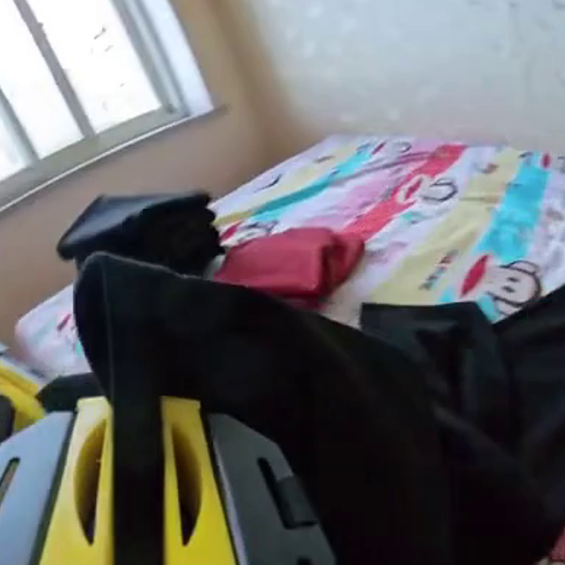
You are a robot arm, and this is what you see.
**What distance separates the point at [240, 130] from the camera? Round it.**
77 in

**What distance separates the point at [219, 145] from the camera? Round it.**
74 in

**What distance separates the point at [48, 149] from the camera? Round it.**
59 in

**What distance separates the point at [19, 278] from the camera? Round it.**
51 in

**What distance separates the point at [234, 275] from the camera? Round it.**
30 in

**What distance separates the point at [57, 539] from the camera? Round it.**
2 in

